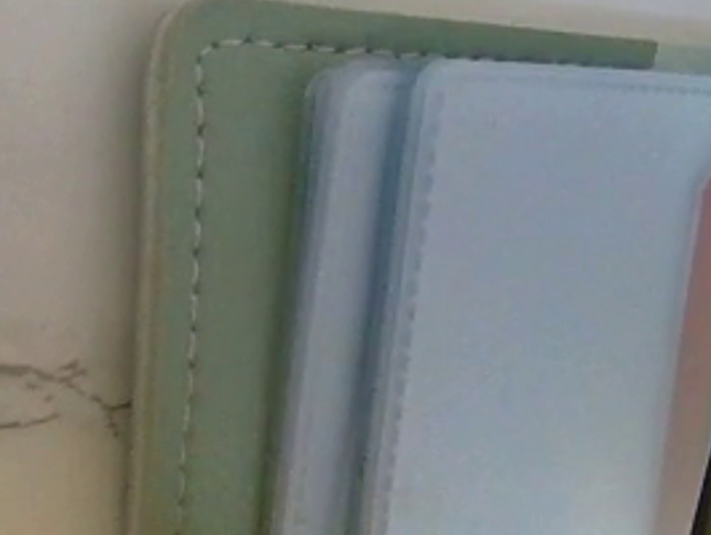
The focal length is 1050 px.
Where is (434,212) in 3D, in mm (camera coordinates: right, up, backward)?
(6, 5, -93)

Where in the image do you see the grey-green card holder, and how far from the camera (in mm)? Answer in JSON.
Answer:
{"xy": [217, 236], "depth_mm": 84}

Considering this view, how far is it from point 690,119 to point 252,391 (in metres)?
0.053

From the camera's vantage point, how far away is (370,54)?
0.298 feet

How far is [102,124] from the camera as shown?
7.7 centimetres

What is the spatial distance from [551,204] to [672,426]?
0.108ft

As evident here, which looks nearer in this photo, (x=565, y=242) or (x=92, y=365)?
(x=92, y=365)

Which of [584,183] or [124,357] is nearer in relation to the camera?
[124,357]

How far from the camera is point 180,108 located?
80mm

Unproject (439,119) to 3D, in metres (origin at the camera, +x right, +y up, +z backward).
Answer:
(0.007, 0.012, -0.092)

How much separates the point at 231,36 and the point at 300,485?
0.039 meters

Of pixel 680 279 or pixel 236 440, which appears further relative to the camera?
pixel 680 279

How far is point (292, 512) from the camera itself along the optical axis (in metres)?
0.091

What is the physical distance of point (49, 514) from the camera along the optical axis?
0.080 meters

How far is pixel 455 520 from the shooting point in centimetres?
10.2

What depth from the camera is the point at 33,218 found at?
75mm

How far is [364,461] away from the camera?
0.310ft
